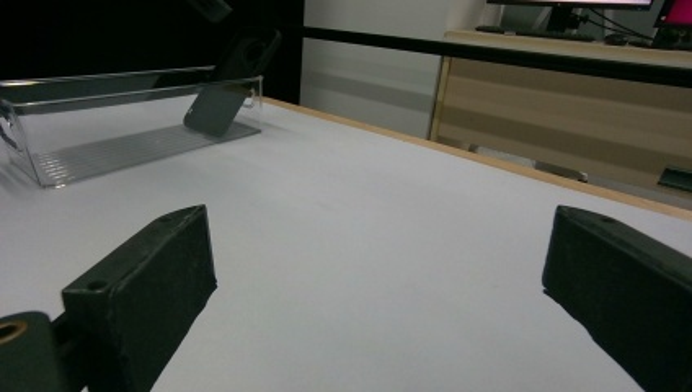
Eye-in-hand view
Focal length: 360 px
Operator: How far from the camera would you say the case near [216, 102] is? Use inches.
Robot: Somewhere near 16.3 inches.
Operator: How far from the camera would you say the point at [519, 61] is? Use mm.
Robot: It's roughly 992 millimetres from the lens.
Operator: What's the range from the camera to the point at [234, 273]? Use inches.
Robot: It's 8.9 inches away.
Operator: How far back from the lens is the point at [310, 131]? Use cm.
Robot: 50.5 centimetres, roughly.
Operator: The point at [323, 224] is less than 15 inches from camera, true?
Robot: Yes
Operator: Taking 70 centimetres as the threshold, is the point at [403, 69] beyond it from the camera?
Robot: Yes
